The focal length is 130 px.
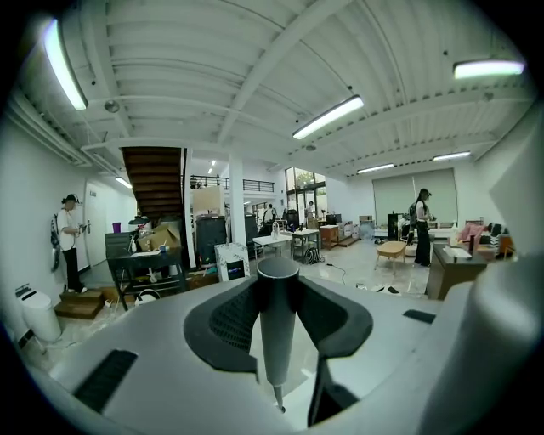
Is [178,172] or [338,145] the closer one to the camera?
[178,172]

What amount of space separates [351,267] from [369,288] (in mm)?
941

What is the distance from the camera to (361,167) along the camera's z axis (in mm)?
4114

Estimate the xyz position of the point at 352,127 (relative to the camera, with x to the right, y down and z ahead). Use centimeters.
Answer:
(143.3, -165.6, 189.9)

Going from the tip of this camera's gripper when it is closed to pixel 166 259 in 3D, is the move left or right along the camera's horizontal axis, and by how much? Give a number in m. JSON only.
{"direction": "left", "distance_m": 1.388}

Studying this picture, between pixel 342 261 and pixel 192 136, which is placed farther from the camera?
pixel 342 261

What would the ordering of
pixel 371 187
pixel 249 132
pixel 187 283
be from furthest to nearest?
pixel 371 187 → pixel 249 132 → pixel 187 283

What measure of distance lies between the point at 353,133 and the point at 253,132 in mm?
1888

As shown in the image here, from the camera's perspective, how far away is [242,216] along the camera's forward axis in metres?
2.427

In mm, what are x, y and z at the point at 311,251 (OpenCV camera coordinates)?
(880, 882, 2998)

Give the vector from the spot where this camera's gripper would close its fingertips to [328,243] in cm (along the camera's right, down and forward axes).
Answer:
(179.6, 88.8, 401.3)

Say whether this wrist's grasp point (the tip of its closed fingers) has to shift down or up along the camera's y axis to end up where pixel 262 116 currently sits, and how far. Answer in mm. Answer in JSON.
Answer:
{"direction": "up", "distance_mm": 1688}

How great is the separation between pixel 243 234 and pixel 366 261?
3.035 meters

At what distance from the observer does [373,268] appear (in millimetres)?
2282

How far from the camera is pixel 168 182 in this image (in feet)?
8.248

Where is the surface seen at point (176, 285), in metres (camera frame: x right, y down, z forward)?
(-1.416, 1.009, 1.437)

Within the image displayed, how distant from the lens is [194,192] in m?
3.518

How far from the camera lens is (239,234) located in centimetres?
236.9

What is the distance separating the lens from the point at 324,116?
56.01 inches

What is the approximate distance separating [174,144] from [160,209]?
2132 millimetres

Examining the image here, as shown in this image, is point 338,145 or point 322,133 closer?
point 322,133

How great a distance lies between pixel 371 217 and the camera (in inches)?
192.60

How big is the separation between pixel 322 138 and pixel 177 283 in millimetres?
3778

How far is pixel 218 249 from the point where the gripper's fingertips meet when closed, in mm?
1980

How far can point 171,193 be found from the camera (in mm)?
2818

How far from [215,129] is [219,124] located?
0.180 meters

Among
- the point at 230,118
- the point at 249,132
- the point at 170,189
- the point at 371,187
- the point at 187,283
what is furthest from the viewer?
the point at 371,187
